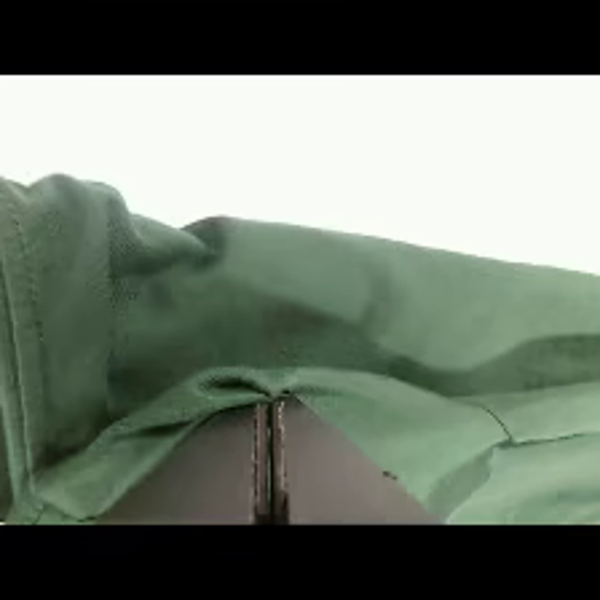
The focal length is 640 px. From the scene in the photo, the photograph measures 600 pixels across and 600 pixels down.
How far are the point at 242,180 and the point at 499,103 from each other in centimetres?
14.0

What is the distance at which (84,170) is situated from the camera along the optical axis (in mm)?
184

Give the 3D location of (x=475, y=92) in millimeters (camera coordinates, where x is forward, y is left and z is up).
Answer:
(276, -84, 94)

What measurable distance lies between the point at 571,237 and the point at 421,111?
14.6 cm

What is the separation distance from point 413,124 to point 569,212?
136 millimetres

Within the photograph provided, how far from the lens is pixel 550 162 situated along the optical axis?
0.32 metres

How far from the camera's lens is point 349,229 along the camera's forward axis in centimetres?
25.4

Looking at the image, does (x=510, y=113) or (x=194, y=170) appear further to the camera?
(x=510, y=113)

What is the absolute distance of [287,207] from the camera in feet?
0.77

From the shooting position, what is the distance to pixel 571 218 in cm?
34.9

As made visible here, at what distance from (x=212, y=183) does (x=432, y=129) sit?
0.11 m

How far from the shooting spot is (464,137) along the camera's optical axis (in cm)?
28.0

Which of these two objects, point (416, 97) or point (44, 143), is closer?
point (44, 143)

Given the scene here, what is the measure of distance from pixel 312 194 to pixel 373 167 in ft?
0.10

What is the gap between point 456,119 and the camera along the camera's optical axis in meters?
0.27

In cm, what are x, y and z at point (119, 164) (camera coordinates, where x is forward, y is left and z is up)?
(19.2, 4.8, 4.4)

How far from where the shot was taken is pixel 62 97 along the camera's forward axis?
17.6 cm

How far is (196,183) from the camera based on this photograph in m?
0.21

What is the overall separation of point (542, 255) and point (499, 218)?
49 mm

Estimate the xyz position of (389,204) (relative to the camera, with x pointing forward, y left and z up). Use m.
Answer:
(0.264, -0.045, 0.043)

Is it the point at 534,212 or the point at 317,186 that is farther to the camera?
the point at 534,212
